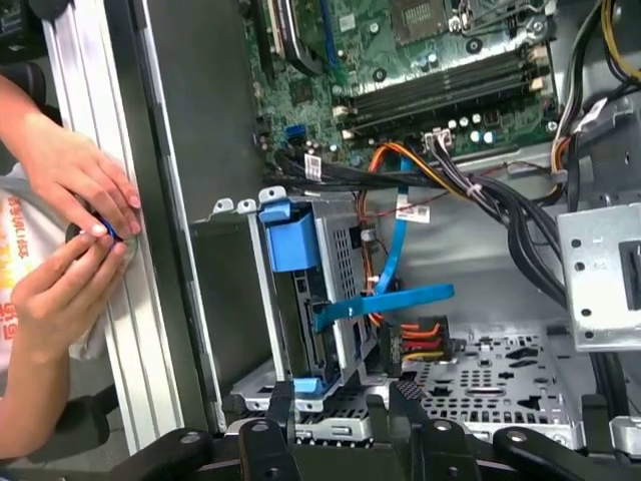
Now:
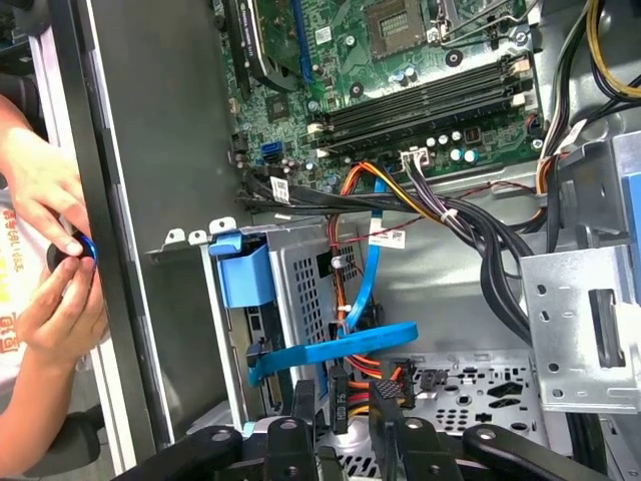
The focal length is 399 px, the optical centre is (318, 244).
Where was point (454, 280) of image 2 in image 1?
[469, 255]
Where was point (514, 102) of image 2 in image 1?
[532, 86]
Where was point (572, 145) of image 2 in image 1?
[597, 120]
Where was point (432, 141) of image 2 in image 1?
[453, 123]
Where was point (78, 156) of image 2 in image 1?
[129, 129]
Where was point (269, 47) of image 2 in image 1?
[302, 31]
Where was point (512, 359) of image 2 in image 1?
[523, 329]
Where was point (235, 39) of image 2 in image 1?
[261, 25]
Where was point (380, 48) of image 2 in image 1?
[403, 35]
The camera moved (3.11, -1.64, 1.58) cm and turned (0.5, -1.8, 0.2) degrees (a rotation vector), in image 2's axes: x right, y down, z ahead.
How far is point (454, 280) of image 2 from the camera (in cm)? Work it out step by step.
In image 1: (469, 255)
Lens distortion: small
With the camera's turn undone = (469, 255) rotated by (-0.5, 1.8, -0.2) degrees = (484, 258)
Shift in x = 484 - 454 = 30 px
Pixels from centre = 484 - 318 = 166 px
Depth = (focal length × move right - pixels from centre × move ahead) / shift = (399 × 3.11 - 166 × 1.58) / 30 = (1240.89 - 262.28) / 30 = 978.61 / 30 = 32.6 cm
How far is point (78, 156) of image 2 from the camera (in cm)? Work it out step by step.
In image 1: (129, 129)
Lens distortion: small
With the camera's turn undone = (129, 129) rotated by (-0.5, 1.8, -0.2) degrees = (144, 135)
Shift in x = 144 - 78 = 66 px
Pixels from centre = 144 - 318 = -174 px
Depth = (focal length × move right - pixels from centre × move ahead) / shift = (399 × 3.11 - (-174) × 1.58) / 66 = (1240.89 - (-274.92)) / 66 = 1515.81 / 66 = 23.0 cm
